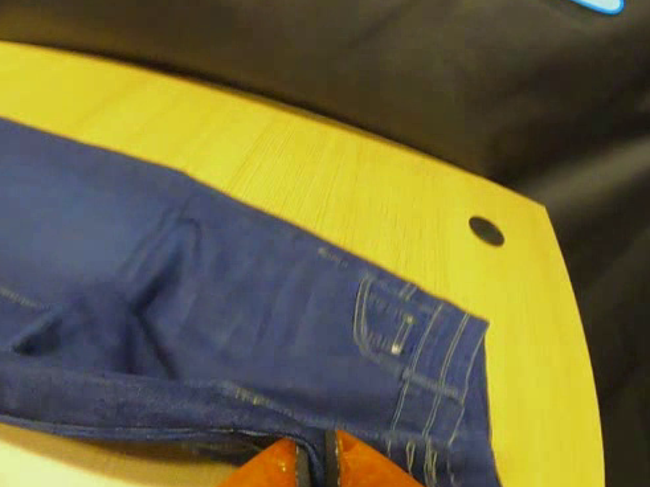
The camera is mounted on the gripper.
Input: Give the depth of pixel [477, 384] relative to the camera.
Output: 0.344 metres
Input: What's the camera's distance to pixel [416, 469]?
Output: 0.258 metres
Input: Camera distance of pixel [475, 309]?
Output: 0.420 metres
Input: distance from camera to pixel [82, 40]?
Output: 0.544 metres
